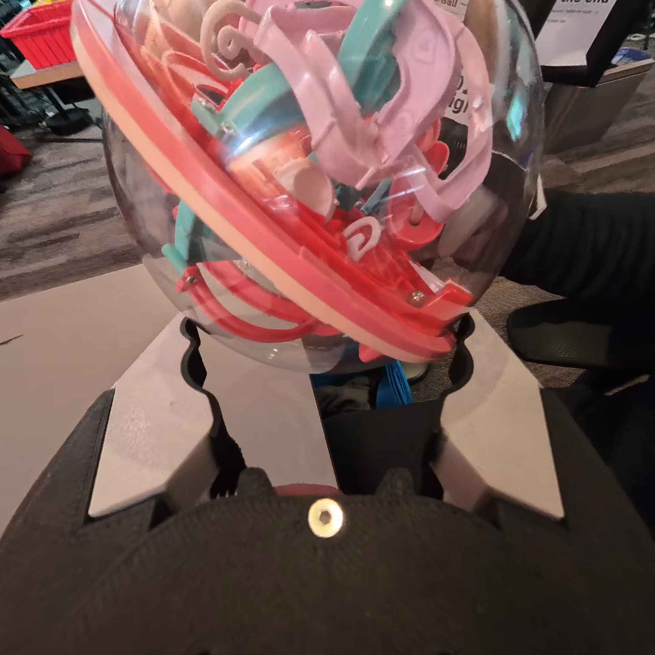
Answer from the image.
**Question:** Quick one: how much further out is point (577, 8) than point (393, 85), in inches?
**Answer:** 8.3 inches

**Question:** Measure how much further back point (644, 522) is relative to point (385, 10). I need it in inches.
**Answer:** 5.6 inches

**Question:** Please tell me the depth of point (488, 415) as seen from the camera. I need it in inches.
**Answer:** 2.9 inches

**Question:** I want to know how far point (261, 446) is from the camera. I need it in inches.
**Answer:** 13.4 inches

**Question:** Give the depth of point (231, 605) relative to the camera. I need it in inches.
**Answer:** 1.6 inches

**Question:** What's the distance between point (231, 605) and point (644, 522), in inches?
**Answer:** 12.2 inches

